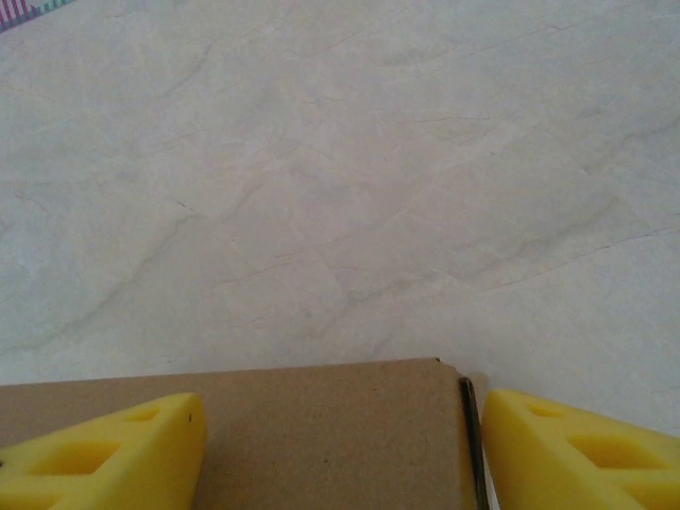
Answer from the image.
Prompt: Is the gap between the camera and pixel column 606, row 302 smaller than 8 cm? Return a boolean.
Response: false

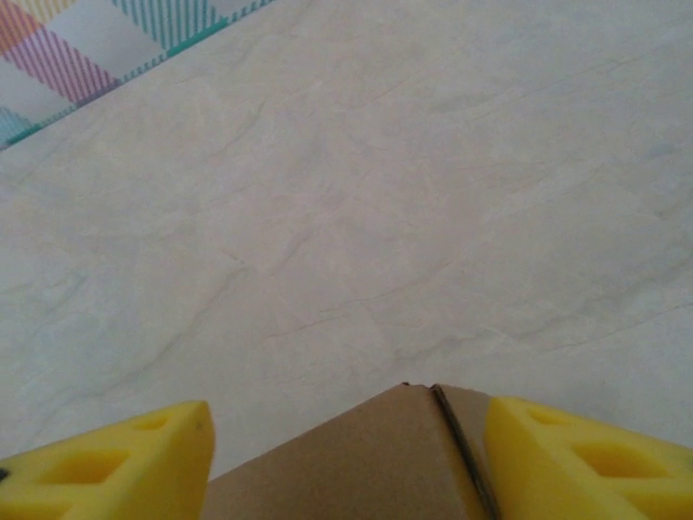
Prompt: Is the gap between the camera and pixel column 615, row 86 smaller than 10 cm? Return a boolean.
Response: false

